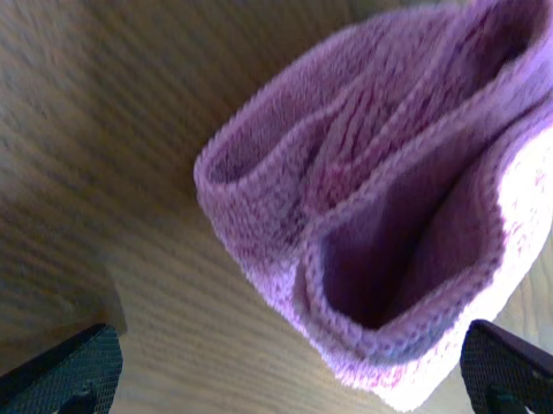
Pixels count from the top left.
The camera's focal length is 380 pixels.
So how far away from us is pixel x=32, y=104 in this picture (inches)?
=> 3.0 in
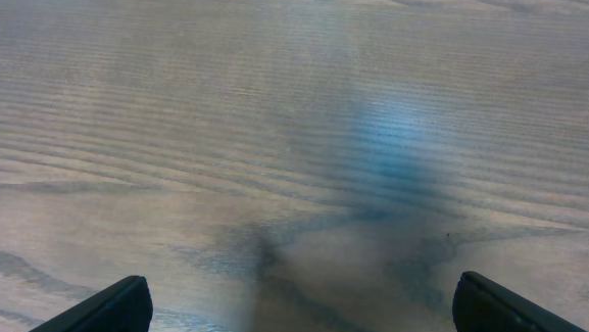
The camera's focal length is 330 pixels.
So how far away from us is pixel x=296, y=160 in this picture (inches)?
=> 8.3 in
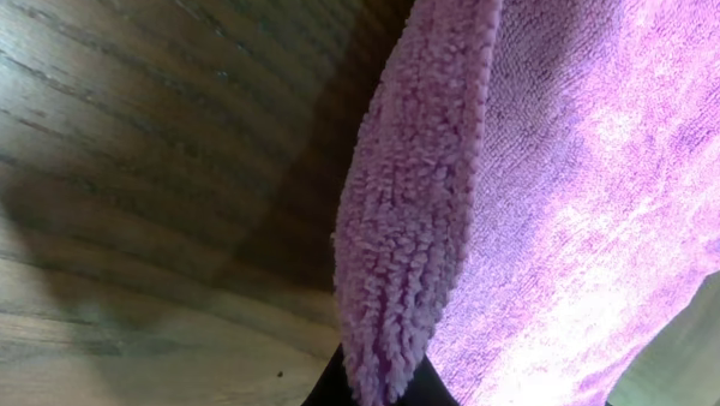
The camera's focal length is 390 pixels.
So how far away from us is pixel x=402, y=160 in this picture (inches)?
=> 2.7 in
